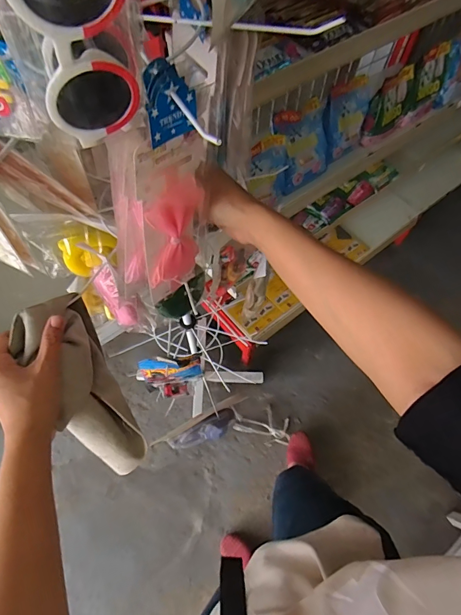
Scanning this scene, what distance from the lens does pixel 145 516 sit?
123.6 cm

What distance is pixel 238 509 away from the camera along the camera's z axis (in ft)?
4.131

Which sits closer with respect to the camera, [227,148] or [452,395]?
[452,395]

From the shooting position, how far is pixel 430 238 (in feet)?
6.092

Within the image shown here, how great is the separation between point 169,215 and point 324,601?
33.4 centimetres

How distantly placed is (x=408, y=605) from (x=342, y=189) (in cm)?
131.8

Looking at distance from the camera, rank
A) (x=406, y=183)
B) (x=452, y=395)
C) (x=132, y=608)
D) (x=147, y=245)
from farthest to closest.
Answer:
(x=406, y=183)
(x=132, y=608)
(x=147, y=245)
(x=452, y=395)

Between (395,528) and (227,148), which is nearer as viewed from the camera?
(227,148)

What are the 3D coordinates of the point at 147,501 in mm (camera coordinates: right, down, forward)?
(-273, 636, 1254)

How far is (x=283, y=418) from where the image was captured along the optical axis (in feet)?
4.544

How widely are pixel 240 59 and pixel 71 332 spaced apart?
34.2 cm

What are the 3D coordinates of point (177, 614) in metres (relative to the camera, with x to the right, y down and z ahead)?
(-0.156, 0.899, 1.121)

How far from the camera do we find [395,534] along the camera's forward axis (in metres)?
1.207

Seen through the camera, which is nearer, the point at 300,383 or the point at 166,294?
the point at 166,294

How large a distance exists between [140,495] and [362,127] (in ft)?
4.273

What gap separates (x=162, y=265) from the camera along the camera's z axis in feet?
1.309

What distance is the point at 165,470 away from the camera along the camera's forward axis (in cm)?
129.7

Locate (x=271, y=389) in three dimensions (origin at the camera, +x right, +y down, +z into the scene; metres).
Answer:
(0.153, 0.310, 1.441)

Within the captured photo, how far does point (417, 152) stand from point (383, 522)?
1.397m

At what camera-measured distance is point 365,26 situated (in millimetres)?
695

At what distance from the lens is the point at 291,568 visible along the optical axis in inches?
16.32

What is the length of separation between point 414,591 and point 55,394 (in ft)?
1.103

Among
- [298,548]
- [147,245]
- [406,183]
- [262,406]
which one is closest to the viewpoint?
[147,245]
